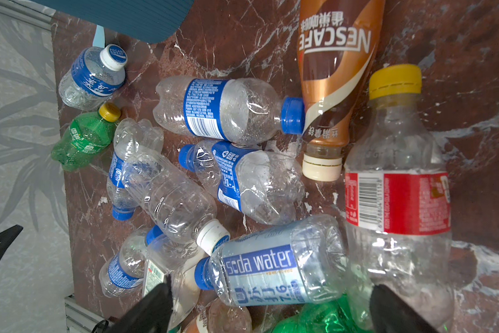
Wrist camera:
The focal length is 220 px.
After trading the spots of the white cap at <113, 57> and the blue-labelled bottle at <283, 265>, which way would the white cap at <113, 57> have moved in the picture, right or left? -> Right.
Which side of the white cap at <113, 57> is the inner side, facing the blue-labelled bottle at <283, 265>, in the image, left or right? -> Right.
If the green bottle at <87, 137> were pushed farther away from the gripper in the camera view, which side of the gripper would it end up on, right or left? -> Left.
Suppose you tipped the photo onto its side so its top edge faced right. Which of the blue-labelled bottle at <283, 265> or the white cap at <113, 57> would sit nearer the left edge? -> The blue-labelled bottle.
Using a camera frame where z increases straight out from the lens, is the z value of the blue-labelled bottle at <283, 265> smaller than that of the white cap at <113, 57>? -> Yes.
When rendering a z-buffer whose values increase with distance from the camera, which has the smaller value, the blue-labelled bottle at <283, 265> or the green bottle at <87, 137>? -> The blue-labelled bottle.
